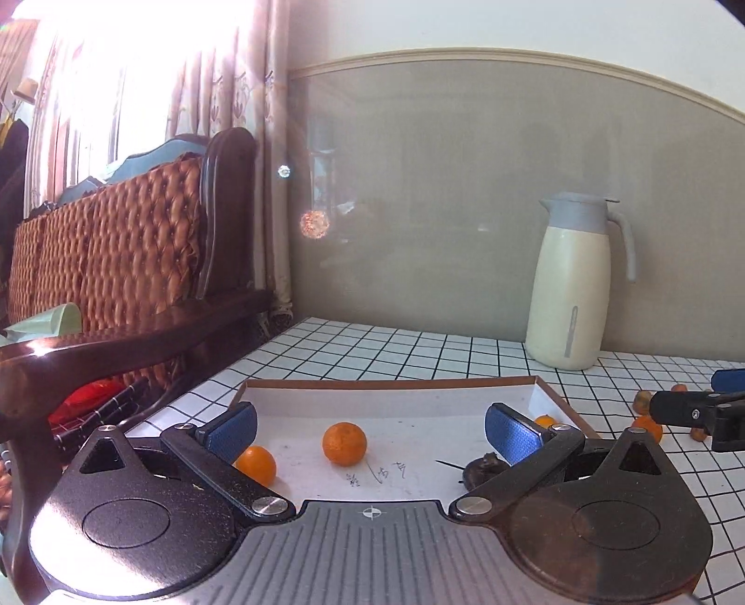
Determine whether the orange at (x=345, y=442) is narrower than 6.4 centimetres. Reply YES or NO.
YES
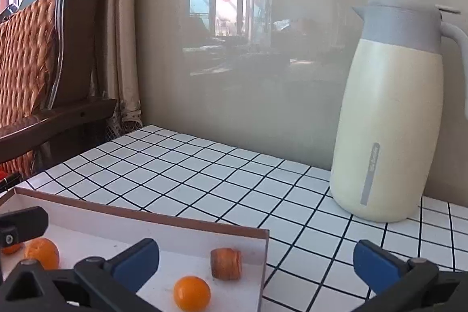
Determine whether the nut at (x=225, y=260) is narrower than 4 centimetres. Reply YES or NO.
YES
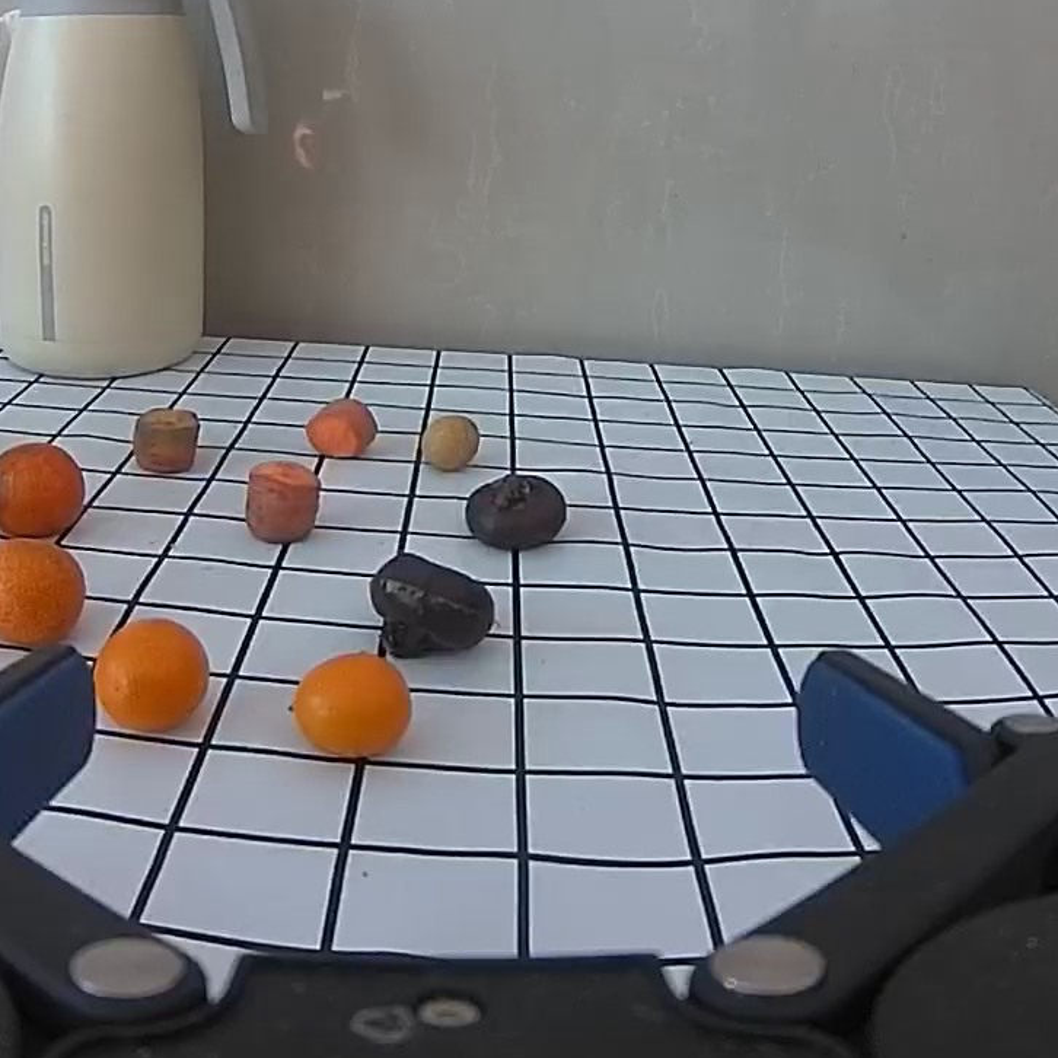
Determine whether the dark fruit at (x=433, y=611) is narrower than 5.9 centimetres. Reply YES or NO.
YES
